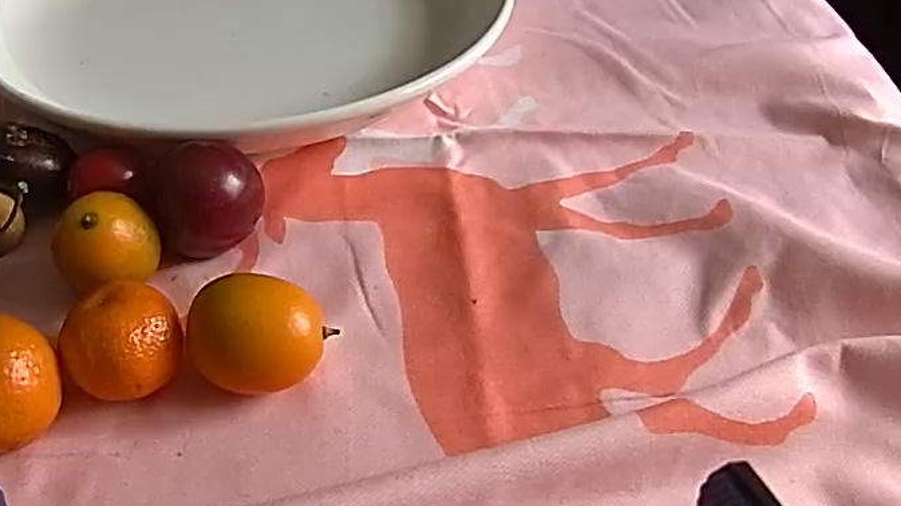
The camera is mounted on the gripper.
Query: Could you tell me the width of the red fruit at pixel 201,196? Roughly is fine.
Result: 4 cm
Query: Depth estimate for the white plate at pixel 268,8, please. Roughly is fine.
Result: 39 cm
